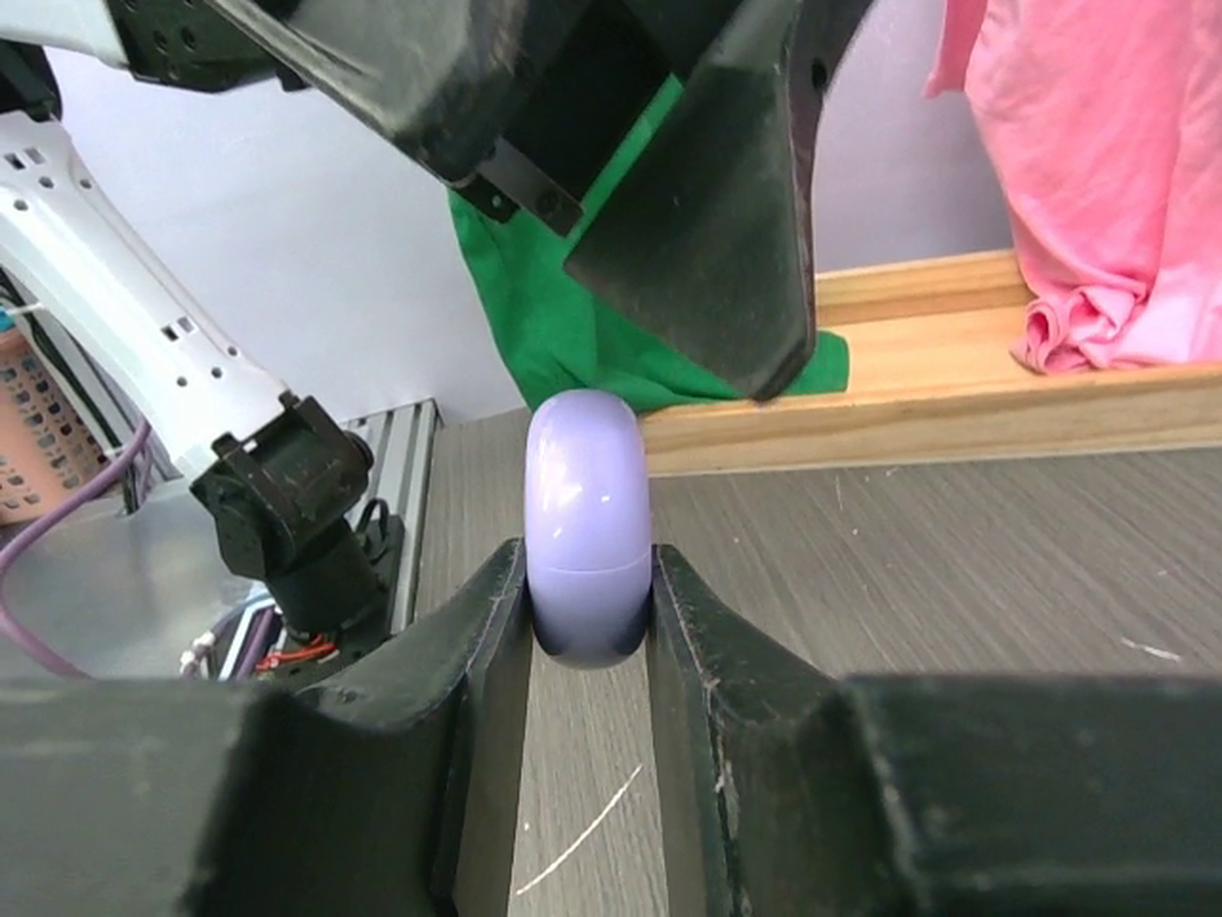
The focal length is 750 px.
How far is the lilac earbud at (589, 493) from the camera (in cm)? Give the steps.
Real size ≈ 4.5 cm
Endpoints: (589, 390), (589, 667)
Size in pixels = 667 - 390 = 277 px
Depth = focal length * real size / size in pixels = 750 * 4.5 / 277 = 12.2 cm
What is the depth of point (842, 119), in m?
0.68
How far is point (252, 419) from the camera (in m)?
0.40
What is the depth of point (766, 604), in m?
0.43
